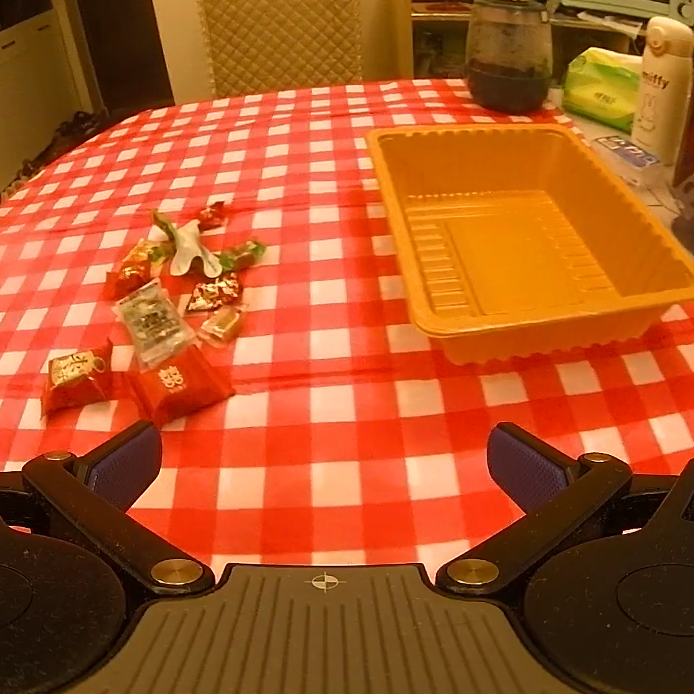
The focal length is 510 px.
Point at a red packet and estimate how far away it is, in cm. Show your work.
Location: (184, 385)
Edge pixels: (170, 356), (191, 413)
Size in the image = √((191 − 170)² + (413 − 356)²) = 61 px
True size ≈ 4.0 cm
Distance from the camera = focal length × true size / size in the image = 510 × 4.0 / 61 = 33.4 cm
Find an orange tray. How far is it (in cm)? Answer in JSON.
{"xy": [526, 250], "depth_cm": 41.4}
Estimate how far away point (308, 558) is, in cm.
24.2
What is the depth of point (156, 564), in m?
0.059
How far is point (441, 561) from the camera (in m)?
0.234
